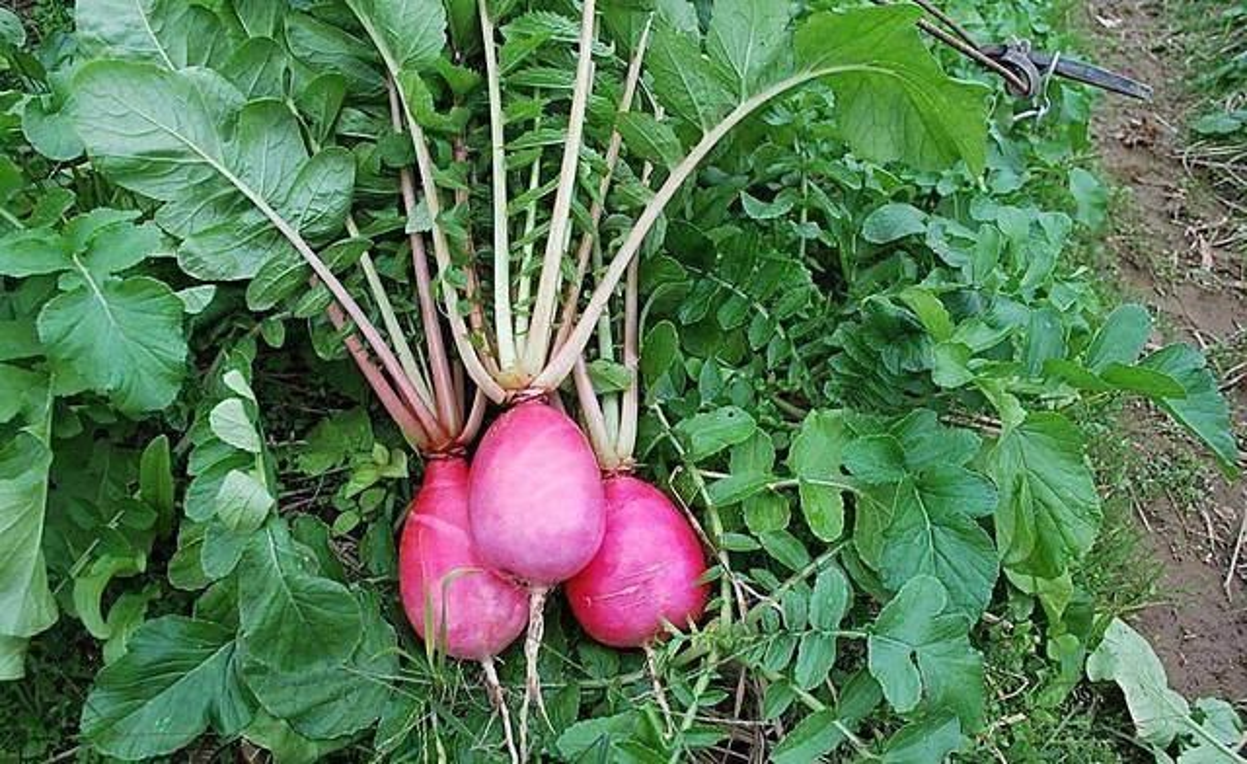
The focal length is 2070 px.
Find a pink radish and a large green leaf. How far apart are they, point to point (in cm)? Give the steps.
Pink radish: pixel (454, 573), depth: about 112.3 cm
Large green leaf: pixel (211, 162), depth: about 115.4 cm
Difference in the image plane: about 26.5 cm
Depth difference = 115.4 - 112.3 = 3.1 cm
Straight-line distance = sqrt(difference in the image plane^2 + depth difference^2) = sqrt(26.5^2 + 3.1^2) = 26.7 cm
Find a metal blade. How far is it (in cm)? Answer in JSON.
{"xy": [1082, 73], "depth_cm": 139.1}
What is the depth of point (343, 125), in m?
1.22
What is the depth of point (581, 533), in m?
1.12
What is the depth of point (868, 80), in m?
1.20
